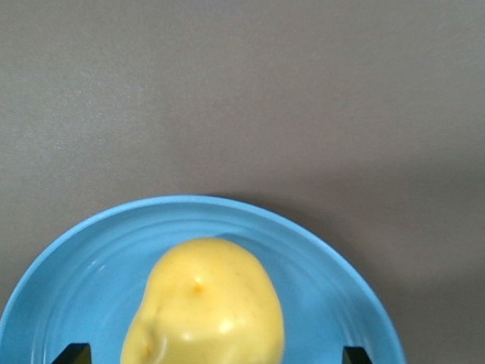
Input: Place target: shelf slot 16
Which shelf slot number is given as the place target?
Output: The place target is shelf slot 16.
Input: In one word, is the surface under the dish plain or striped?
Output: Plain
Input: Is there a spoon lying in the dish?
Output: No, there is no spoon in the dish.
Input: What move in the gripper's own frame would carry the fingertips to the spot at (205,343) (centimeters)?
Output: left by 0.6 cm / up by 0.4 cm / forward by 0.1 cm
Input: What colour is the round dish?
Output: Light blue
